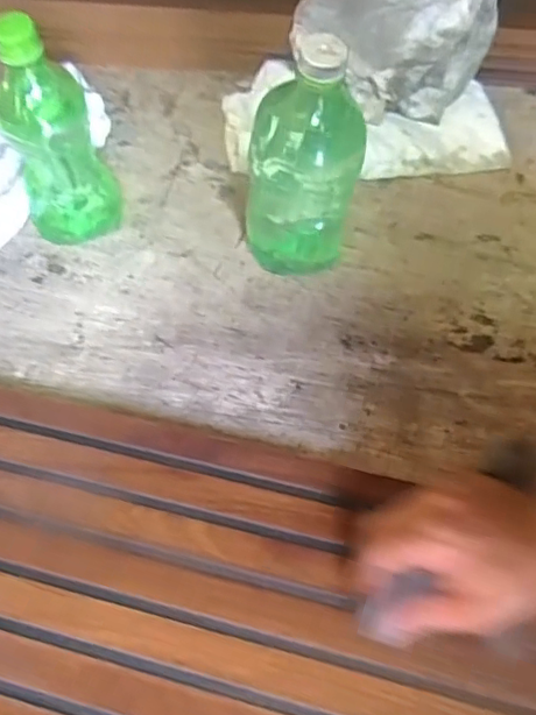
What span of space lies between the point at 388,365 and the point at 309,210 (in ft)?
0.44

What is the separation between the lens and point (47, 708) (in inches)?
14.27

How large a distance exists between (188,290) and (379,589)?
0.30m

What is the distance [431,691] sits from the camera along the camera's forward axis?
367 millimetres

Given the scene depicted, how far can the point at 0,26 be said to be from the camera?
1.418 feet

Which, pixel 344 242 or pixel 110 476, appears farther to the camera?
pixel 344 242

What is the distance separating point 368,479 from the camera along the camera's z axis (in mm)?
442

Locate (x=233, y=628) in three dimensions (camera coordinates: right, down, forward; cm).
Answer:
(-2.1, 16.2, 38.5)

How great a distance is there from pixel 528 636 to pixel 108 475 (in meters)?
0.28

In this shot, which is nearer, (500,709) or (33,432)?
(500,709)

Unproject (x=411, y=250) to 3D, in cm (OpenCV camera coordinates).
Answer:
(12.8, -9.5, 58.3)

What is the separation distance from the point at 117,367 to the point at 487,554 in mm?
307

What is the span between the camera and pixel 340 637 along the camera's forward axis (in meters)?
0.38

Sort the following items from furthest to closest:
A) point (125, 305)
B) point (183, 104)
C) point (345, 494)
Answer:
point (183, 104) → point (125, 305) → point (345, 494)

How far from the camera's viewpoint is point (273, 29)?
682mm

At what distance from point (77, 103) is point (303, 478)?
13.79 inches

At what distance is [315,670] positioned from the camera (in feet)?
1.22

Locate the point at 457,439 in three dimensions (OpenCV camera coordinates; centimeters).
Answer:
(13.7, 5.9, 47.2)

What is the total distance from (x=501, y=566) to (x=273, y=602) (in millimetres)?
135

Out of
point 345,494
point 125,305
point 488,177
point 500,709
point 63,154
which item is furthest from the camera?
point 488,177

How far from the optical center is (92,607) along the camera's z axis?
0.39 m

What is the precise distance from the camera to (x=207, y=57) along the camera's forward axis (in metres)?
0.73

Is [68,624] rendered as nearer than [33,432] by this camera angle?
Yes
